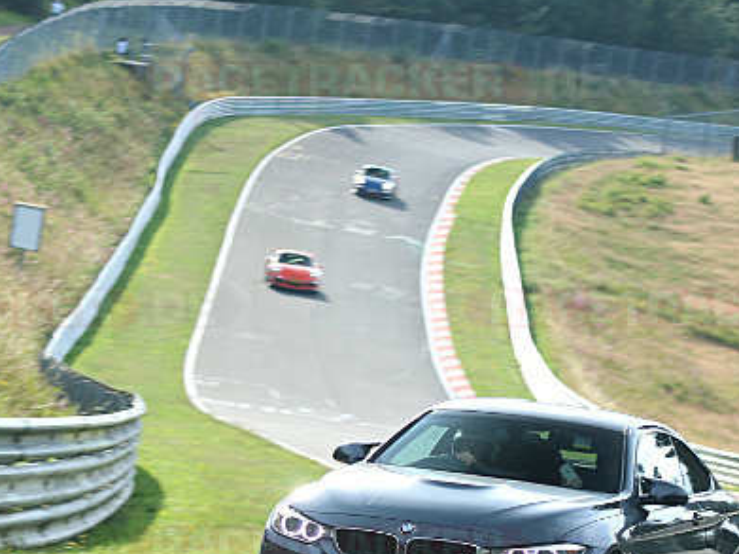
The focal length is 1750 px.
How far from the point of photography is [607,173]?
74970 mm

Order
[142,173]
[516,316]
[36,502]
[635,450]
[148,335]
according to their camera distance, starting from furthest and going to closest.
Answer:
1. [142,173]
2. [516,316]
3. [148,335]
4. [36,502]
5. [635,450]

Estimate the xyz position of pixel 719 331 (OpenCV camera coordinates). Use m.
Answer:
(10.80, 1.69, 53.88)

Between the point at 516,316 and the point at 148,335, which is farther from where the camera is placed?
the point at 516,316

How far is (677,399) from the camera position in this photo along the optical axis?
45271 mm

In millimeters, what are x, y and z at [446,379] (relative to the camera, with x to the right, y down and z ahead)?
(1772, 2334, 39840)

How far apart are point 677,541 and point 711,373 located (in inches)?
1545

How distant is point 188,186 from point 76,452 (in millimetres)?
43935

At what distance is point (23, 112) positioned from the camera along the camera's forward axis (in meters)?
55.5

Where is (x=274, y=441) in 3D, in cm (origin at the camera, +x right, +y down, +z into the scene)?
(-153, 266, 2813)

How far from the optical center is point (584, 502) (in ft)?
30.6

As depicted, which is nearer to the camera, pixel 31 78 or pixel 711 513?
pixel 711 513

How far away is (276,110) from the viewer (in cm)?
7573

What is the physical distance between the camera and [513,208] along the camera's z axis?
62773 millimetres

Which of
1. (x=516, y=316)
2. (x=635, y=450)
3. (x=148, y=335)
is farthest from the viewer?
(x=516, y=316)

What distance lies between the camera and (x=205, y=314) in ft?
142

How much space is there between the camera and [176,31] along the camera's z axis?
76.6m

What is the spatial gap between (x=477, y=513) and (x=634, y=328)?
4346cm

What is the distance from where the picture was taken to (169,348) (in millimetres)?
38907

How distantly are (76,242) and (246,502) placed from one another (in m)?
28.7

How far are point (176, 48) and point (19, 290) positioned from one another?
38656 millimetres

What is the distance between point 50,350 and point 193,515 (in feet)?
59.5

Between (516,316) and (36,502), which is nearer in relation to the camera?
(36,502)
